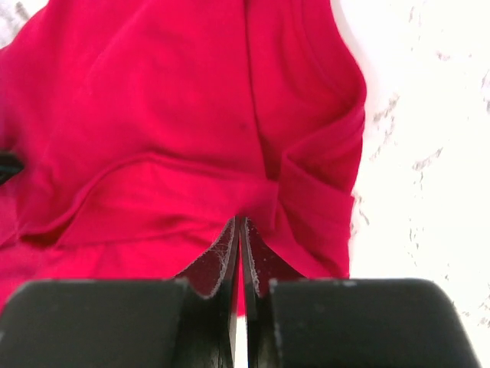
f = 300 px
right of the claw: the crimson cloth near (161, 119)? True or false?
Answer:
False
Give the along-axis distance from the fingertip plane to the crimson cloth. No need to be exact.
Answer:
2 in
